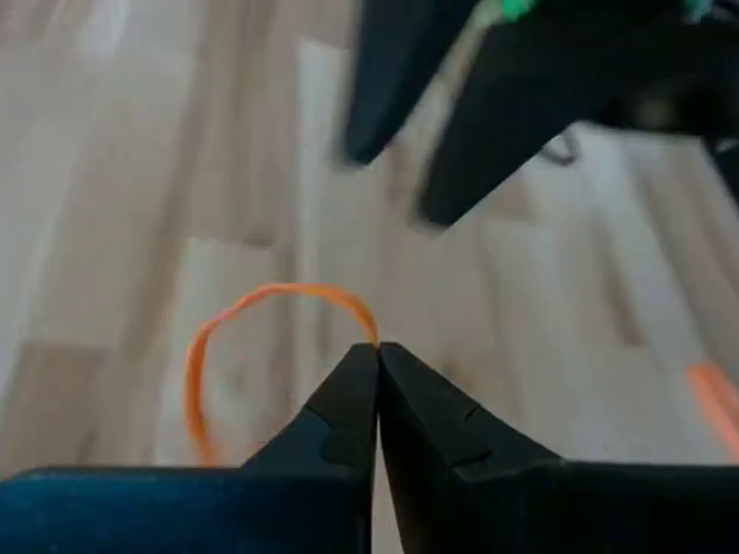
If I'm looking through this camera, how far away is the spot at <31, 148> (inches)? approx. 7.0 inches
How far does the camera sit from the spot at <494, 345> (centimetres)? approx. 21.8 centimetres
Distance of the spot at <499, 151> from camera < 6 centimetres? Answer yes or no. no
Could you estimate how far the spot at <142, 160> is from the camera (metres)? approx. 0.195 metres
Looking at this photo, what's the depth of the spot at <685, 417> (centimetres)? approx. 24.0 centimetres
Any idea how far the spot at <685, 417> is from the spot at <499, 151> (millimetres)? approx. 185 millimetres
